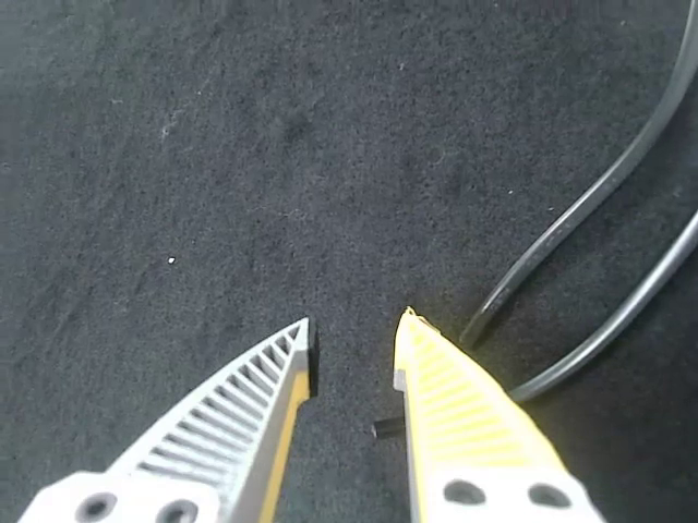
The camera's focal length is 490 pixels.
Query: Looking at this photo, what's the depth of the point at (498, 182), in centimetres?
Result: Approx. 14.7 centimetres
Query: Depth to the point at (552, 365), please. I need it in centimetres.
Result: Approx. 13.4 centimetres
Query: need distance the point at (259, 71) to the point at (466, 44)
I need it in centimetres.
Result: Approx. 7.4 centimetres
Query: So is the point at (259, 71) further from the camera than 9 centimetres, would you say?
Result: Yes
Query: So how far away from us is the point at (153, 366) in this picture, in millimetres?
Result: Approx. 176 millimetres
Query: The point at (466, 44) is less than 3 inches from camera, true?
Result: No
